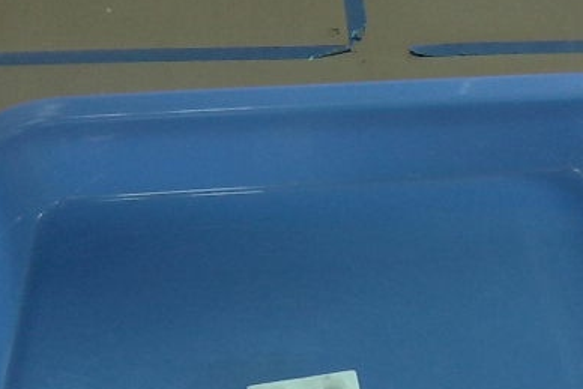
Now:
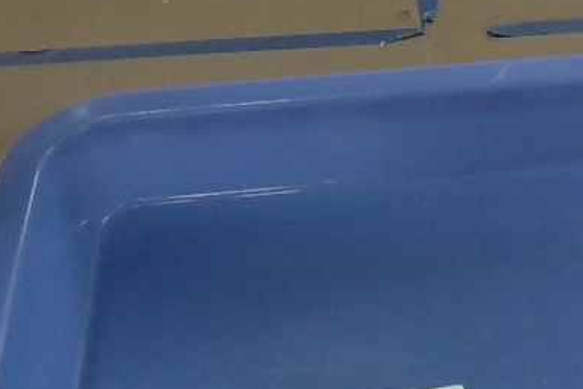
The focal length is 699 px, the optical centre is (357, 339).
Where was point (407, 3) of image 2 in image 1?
[338, 21]
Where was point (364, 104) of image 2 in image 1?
[284, 115]
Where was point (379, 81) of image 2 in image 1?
[299, 95]
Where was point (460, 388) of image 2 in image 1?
[353, 373]
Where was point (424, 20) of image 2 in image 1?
[352, 38]
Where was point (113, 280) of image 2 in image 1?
[45, 271]
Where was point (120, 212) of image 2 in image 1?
[55, 209]
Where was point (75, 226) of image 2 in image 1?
[10, 220]
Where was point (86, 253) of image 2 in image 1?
[20, 246]
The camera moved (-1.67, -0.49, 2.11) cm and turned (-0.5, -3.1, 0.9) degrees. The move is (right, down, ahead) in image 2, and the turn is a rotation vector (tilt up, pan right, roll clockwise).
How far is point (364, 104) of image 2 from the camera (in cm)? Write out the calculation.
Same point in image 1: (284, 115)
Lens distortion: small
Without the rotation = (284, 115) rotated by (0.5, 3.1, -0.9) degrees = (318, 110)
Parallax in x = 318 - 364 = -46 px
Pixels from centre = 318 - 357 = -39 px
Depth = (focal length × move right - pixels from centre × move ahead) / parallax = (699 × (-1.67) - (-39) × 2.11) / (-46) = (-1167.33 - (-82.29)) / (-46) = -1085.04 / (-46) = 23.6 cm
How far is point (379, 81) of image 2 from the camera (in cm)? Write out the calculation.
Same point in image 1: (299, 95)
Lens distortion: small
Without the rotation = (299, 95) rotated by (0.5, 3.1, -0.9) degrees = (333, 90)
Parallax in x = 333 - 379 = -46 px
Pixels from centre = 333 - 357 = -24 px
Depth = (focal length × move right - pixels from centre × move ahead) / parallax = (699 × (-1.67) - (-24) × 2.11) / (-46) = (-1167.33 - (-50.64)) / (-46) = -1116.69 / (-46) = 24.3 cm
